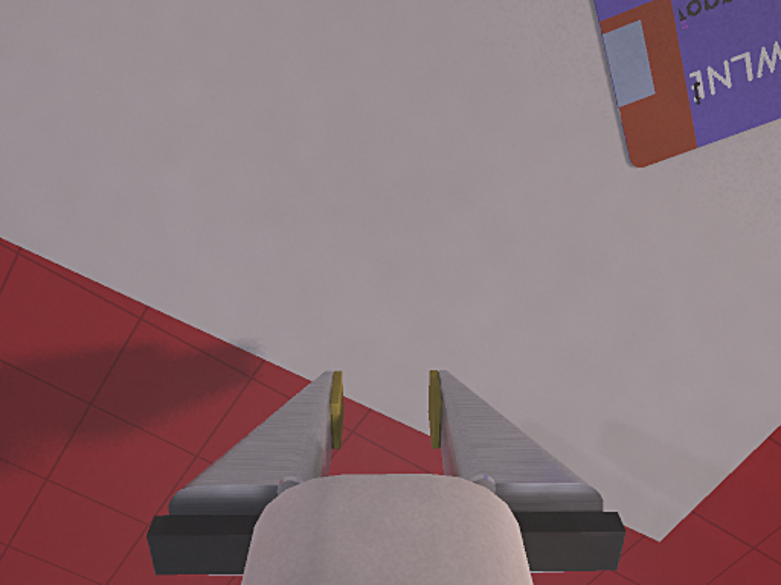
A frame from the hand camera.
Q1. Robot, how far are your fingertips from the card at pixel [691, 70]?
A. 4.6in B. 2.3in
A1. A.

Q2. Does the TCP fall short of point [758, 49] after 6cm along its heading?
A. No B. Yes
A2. A.

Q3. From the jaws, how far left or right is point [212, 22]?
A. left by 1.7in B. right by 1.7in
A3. A.

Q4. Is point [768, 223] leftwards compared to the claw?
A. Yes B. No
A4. B.

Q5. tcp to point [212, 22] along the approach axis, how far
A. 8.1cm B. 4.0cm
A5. B.

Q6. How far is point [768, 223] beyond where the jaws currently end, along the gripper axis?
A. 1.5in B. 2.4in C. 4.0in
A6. A.

